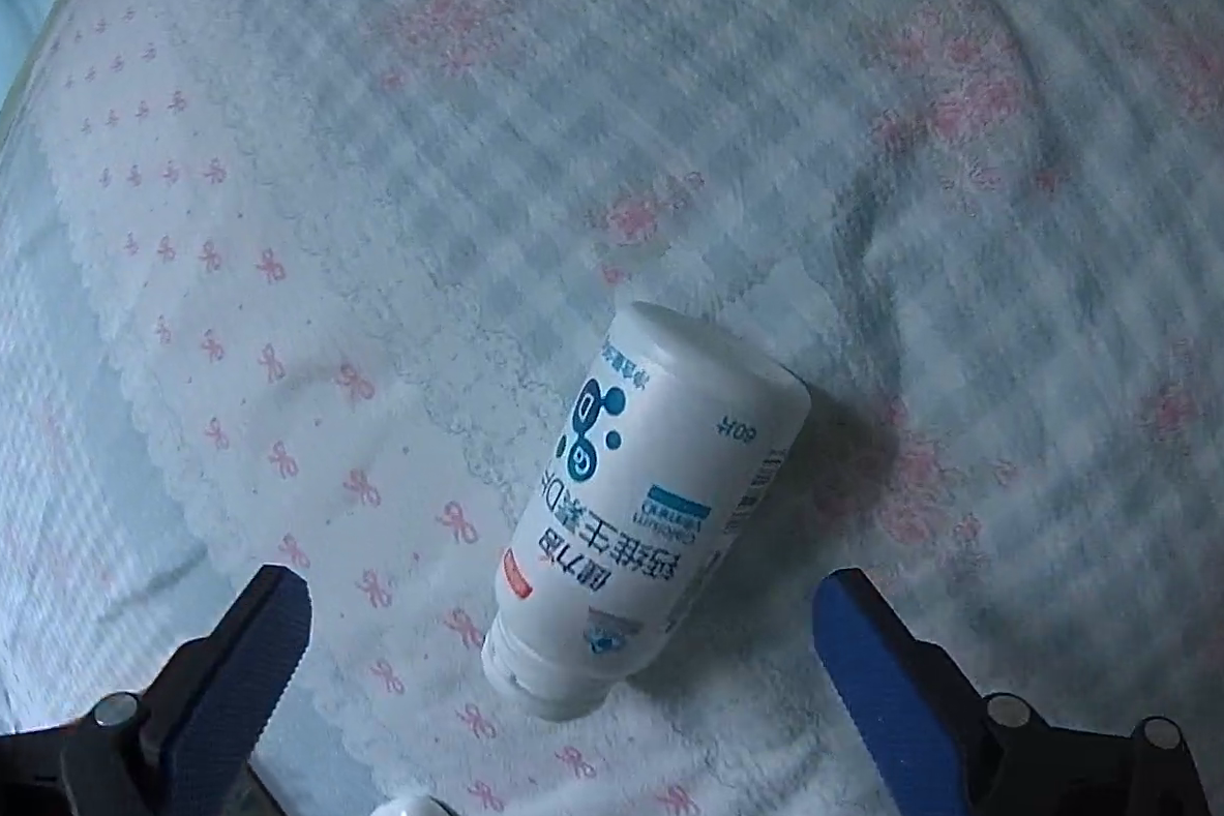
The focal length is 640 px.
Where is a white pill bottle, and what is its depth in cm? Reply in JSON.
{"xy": [644, 509], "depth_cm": 12.4}
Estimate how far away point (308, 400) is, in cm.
21.5
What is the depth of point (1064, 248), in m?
0.115
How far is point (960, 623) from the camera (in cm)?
13.5
